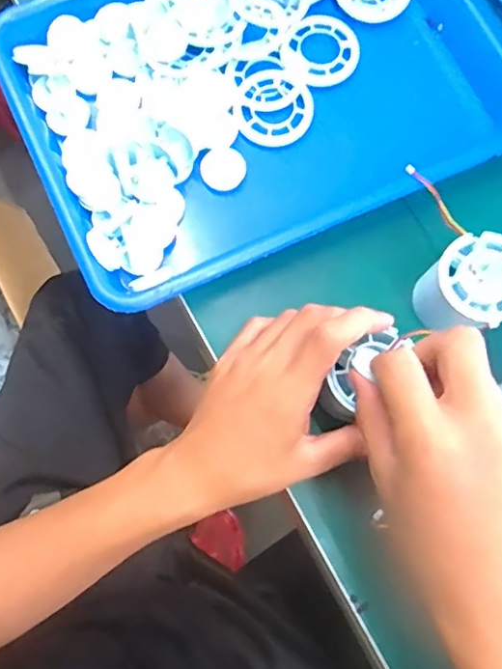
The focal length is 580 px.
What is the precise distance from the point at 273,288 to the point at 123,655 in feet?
0.997

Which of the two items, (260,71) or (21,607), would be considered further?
(260,71)

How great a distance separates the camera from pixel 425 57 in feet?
1.506

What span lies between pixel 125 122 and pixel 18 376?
0.328m

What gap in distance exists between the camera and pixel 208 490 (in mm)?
341

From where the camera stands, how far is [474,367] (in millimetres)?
287

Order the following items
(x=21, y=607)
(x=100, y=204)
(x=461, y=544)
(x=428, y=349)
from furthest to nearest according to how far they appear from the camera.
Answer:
(x=100, y=204), (x=21, y=607), (x=428, y=349), (x=461, y=544)

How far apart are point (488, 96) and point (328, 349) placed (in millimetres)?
242

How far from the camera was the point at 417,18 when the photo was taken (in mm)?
470

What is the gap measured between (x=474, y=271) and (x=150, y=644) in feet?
1.208

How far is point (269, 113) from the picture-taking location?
0.436 meters

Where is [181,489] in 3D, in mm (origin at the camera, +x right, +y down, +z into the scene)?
(-43, 94, 342)

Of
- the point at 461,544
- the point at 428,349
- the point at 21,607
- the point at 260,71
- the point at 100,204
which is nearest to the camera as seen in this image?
the point at 461,544

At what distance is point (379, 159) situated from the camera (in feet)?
1.399

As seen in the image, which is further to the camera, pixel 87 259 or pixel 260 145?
pixel 260 145

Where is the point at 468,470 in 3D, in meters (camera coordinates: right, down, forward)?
(0.094, 0.061, 0.267)

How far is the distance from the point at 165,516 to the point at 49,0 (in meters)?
0.382

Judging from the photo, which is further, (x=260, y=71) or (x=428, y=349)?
(x=260, y=71)

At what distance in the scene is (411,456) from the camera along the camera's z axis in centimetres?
27.4

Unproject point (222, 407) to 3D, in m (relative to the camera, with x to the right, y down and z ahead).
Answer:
(-0.019, 0.046, 0.356)

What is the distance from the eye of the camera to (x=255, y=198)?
42.3 centimetres

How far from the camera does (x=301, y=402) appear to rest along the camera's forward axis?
1.106 ft

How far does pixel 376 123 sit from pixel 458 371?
0.739 feet
